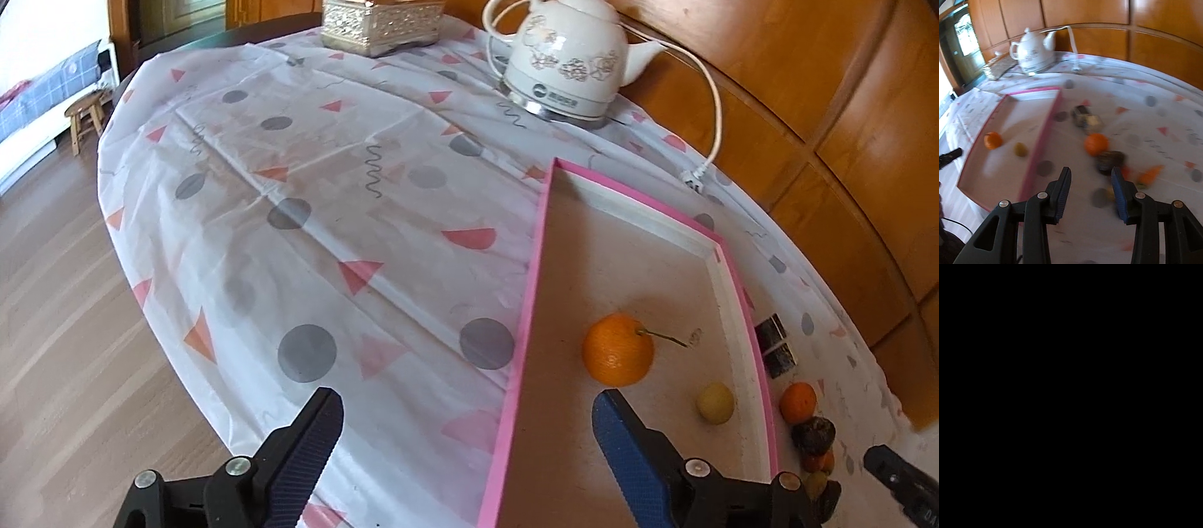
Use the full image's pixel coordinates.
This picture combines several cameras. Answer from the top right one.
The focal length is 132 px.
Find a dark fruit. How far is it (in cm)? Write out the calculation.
Pixel: (1111, 160)
Endpoints: (1097, 169), (1123, 153)
Apparent size = √((1123 - 1097)² + (169 - 153)²) = 31 px
Actual size ≈ 4.6 cm
Depth = focal length × actual size / apparent size = 132 × 4.6 / 31 = 19.6 cm
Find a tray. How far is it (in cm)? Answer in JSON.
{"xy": [1047, 127], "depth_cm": 24.8}
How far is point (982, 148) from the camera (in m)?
0.248
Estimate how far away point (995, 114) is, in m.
0.295
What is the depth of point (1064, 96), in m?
0.328
